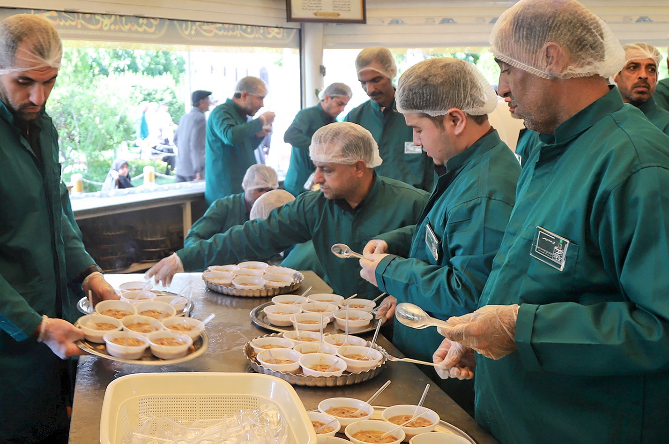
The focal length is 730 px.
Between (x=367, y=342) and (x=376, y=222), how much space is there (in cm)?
94

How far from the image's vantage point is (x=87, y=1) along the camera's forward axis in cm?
533

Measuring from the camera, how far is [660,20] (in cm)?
789

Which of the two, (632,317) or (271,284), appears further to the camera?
(271,284)

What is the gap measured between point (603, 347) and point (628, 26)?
23.9ft

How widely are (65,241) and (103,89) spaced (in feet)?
12.0

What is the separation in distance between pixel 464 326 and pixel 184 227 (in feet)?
17.1

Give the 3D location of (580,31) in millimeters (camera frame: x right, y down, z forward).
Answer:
(559, -433, 1653)

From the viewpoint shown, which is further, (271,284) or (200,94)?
(200,94)

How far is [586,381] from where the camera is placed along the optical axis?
1.61 meters

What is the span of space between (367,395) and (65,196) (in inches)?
63.7

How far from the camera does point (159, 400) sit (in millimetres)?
1616

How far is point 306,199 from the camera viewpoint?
3.40 m

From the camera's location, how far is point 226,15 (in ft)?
20.7

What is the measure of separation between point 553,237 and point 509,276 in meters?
0.16

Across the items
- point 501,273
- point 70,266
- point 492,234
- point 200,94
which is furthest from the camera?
point 200,94

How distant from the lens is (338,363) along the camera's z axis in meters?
2.12

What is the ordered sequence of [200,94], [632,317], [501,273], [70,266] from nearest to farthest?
[632,317]
[501,273]
[70,266]
[200,94]

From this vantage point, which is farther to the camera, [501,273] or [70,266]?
[70,266]

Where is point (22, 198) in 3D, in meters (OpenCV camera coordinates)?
(-1.03, -0.08, 2.40)

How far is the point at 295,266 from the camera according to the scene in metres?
4.05

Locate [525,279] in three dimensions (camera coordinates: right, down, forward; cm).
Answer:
(43, 13, 167)

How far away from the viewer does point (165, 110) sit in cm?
675
